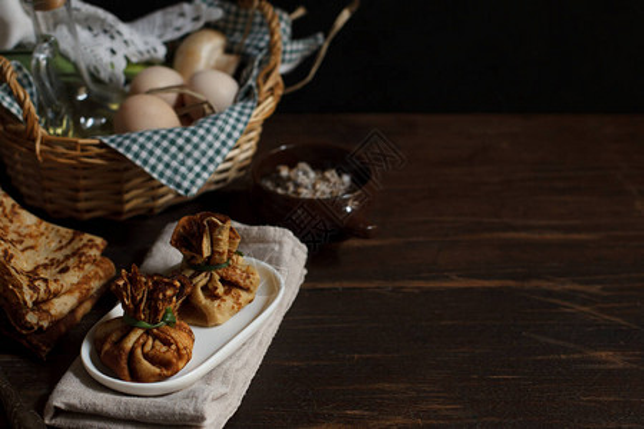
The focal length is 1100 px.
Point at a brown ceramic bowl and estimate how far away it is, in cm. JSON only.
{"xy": [316, 209], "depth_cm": 111.2}
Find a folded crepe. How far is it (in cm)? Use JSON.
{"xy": [213, 269], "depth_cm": 100.2}
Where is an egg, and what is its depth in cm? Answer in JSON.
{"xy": [145, 115], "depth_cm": 114.3}
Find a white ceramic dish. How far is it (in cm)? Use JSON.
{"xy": [203, 341], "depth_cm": 96.6}
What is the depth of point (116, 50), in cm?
128.9
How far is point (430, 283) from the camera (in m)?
1.11
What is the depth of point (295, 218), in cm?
113.1
